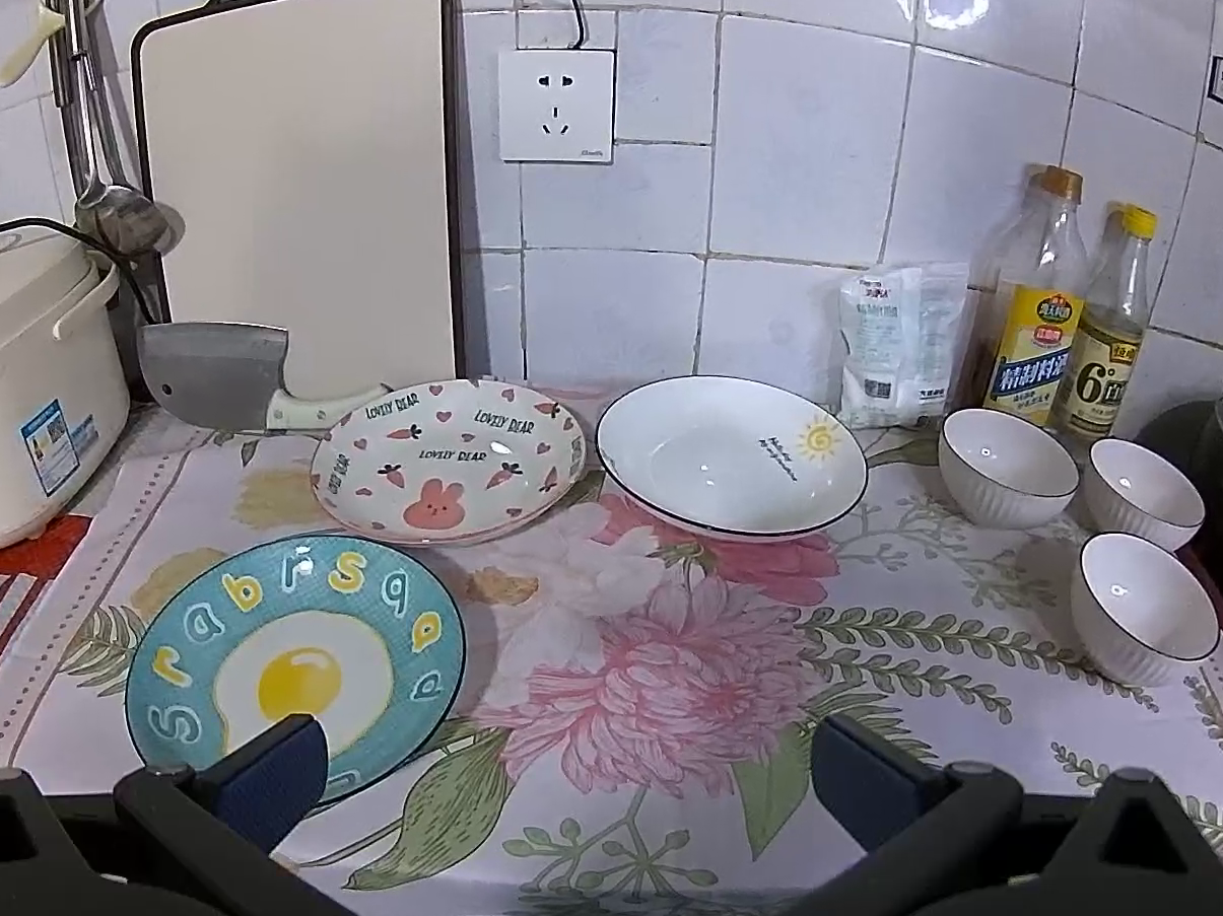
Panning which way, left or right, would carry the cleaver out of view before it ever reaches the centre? right
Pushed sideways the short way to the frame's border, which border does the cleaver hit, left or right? left
